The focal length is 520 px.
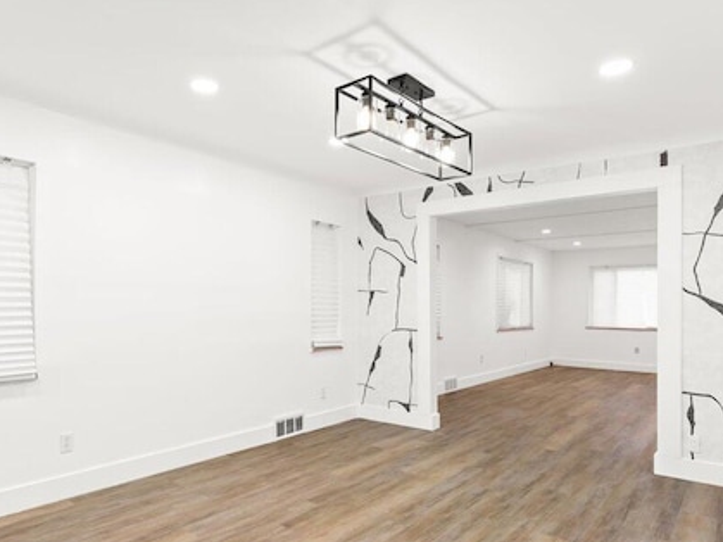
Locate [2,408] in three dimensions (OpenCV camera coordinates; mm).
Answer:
(-2224, 849, 3018)

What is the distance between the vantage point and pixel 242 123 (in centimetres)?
370

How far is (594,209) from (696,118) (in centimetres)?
307

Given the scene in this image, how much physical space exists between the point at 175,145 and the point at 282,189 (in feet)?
4.06

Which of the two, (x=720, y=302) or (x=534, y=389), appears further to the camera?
(x=534, y=389)

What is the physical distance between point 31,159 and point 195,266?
4.68 ft

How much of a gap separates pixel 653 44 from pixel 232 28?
2022 millimetres

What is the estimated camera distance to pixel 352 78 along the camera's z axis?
299 centimetres

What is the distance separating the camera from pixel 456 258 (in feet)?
26.4

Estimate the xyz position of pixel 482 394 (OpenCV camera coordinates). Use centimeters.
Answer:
(171, 178, 753)

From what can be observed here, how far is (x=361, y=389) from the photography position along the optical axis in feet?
19.5

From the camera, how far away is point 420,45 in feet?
8.67

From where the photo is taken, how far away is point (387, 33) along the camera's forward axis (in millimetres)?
2516

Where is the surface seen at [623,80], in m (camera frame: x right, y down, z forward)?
(1.46, -1.06, 3.12)

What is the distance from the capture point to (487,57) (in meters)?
2.81

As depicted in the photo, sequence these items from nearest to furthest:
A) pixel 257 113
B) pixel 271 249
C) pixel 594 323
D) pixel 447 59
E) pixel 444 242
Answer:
pixel 447 59, pixel 257 113, pixel 271 249, pixel 444 242, pixel 594 323

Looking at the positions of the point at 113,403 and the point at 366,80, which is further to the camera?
the point at 113,403

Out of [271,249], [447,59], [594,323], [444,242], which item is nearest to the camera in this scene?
[447,59]

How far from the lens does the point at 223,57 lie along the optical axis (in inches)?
107

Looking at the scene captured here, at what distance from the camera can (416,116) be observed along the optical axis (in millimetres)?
3020

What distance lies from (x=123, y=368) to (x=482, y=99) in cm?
307

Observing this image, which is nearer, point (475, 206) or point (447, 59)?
point (447, 59)

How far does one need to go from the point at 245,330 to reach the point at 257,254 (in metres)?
0.73
